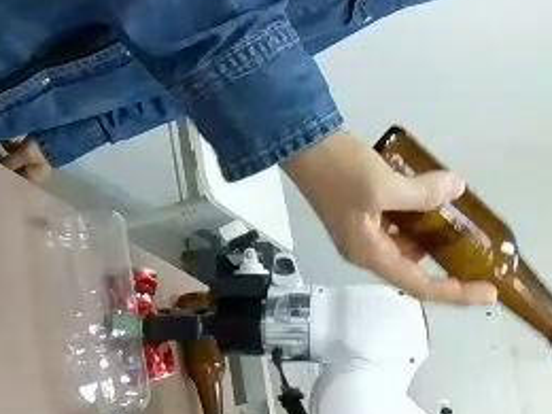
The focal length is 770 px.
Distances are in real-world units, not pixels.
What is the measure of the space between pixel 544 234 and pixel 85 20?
118.26 inches

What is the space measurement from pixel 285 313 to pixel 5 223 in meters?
0.317

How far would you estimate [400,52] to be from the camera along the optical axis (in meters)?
2.826

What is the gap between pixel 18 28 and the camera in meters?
0.620

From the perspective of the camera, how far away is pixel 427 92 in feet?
9.986

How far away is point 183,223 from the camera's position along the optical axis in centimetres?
172.0

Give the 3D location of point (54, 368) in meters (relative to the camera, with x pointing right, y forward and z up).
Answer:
(-0.213, 0.709, -0.154)

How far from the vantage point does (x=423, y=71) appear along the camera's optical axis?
293.1 centimetres

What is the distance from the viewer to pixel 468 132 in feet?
10.759

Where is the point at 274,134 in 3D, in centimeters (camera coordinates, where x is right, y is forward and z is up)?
(0.0, 52.1, 4.9)

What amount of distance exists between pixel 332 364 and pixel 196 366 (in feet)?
0.918

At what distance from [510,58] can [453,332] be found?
121.9 centimetres

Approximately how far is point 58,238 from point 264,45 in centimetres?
38.6

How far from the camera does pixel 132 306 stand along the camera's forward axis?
895 millimetres

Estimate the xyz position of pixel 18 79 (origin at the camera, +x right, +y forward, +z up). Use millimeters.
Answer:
(-237, 684, 122)

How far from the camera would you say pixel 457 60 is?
9.438 feet

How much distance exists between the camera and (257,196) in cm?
164.9
